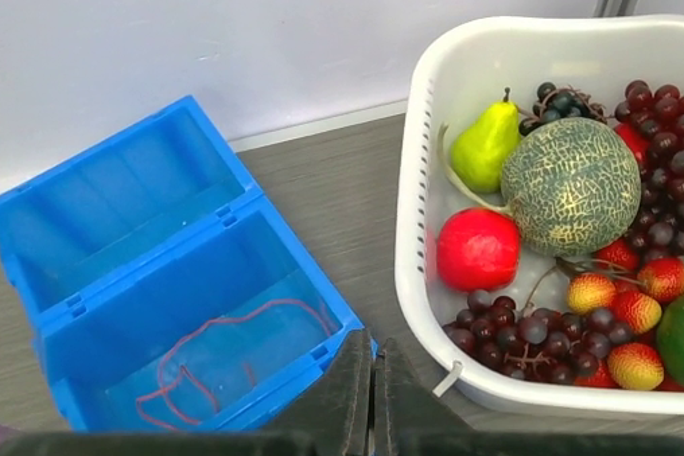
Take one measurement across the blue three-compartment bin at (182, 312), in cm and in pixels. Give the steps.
Real span ≈ 22.1 cm
Edge pixels: (39, 359), (287, 226)
Span in pixels = √((287 − 39)² + (359 − 226)²) = 281 px
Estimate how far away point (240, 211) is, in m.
0.433
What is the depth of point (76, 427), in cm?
42.1
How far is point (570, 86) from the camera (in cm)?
50.3
